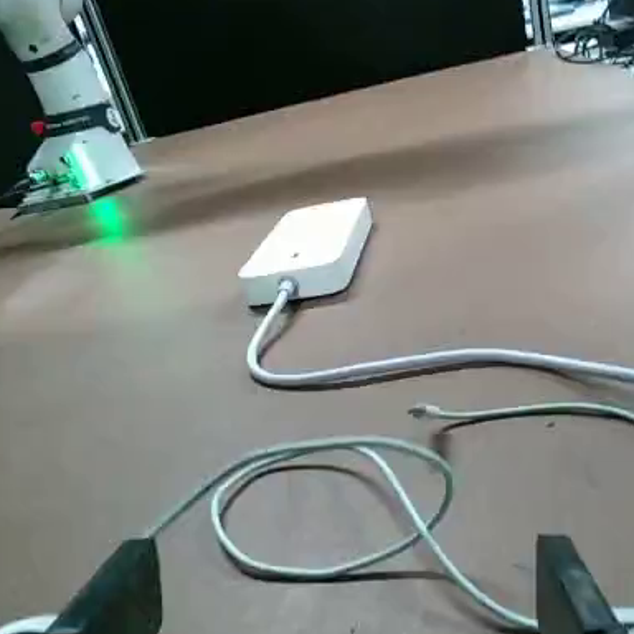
wrist cam up-down from the gripper's centerline to the white power strip at (314, 245)	up: 7 cm
required lateral move for the white power strip at (314, 245)	left
